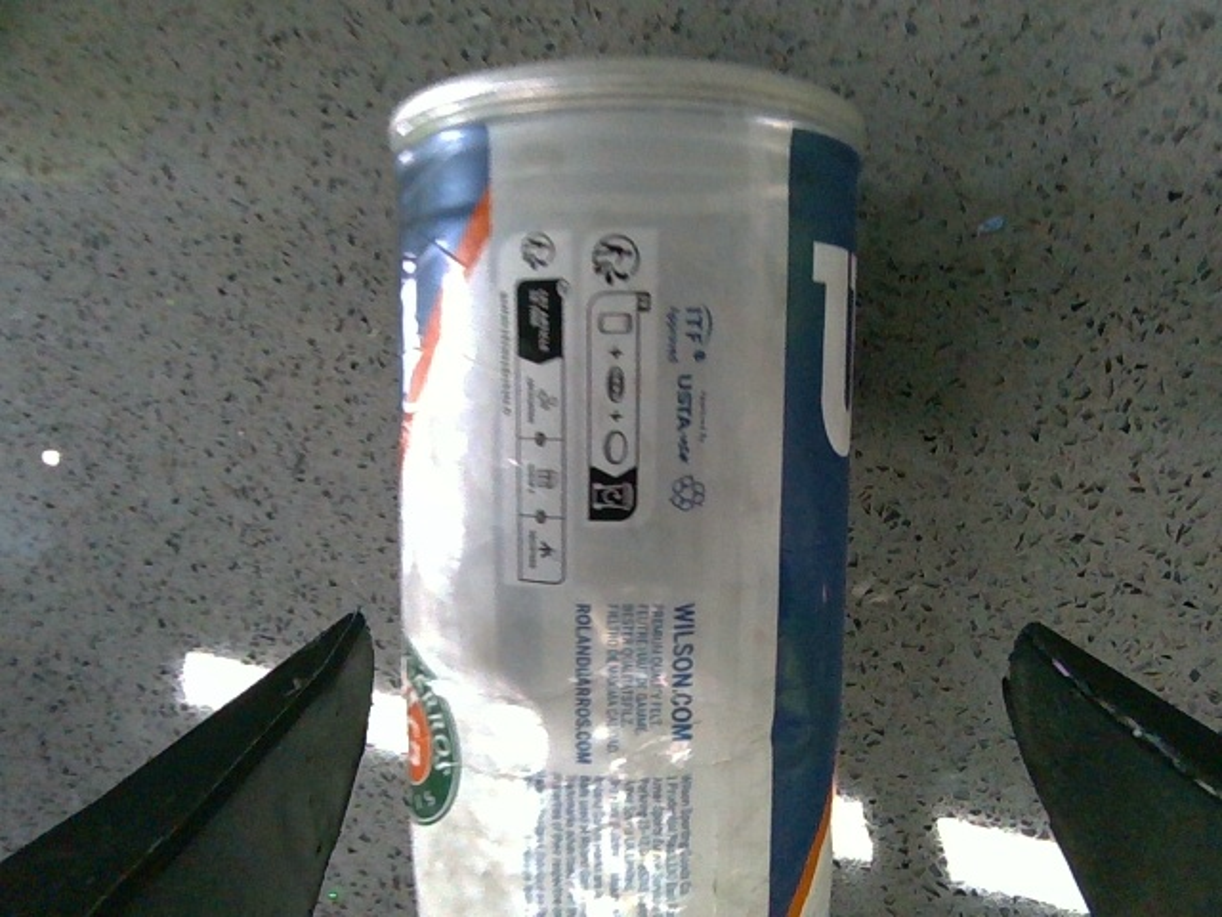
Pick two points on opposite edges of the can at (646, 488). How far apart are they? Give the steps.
True size: about 6.4 cm
Endpoints: (401, 488), (846, 488)
Apparent size = 846 - 401 = 445 px
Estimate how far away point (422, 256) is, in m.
0.101
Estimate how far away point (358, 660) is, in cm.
9.6
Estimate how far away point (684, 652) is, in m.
0.100
